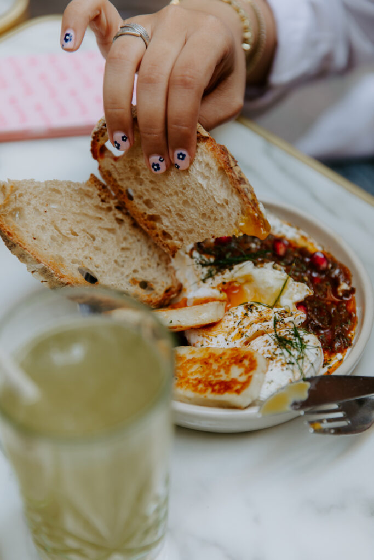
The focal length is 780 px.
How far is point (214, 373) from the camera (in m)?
0.386
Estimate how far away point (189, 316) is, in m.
0.428
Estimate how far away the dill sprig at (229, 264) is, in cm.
47.7
